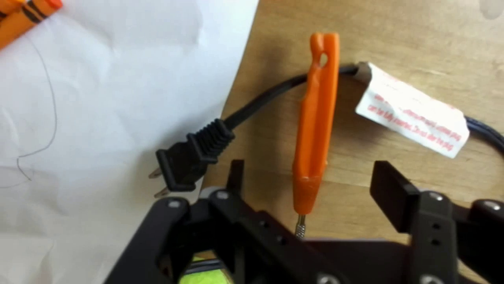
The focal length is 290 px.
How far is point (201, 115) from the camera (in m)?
0.155
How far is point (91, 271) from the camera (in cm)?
17.7
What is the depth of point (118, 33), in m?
0.133
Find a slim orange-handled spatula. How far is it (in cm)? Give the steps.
Pixel: (315, 126)
Opposite edges: (298, 121), (332, 126)
Span in the image = sqrt((332 - 298)^2 + (126 - 121)^2) = 34 px
Actual span ≈ 1.7 cm
Depth = focal length * actual span / span in the image = 290 * 1.7 / 34 = 14.5 cm
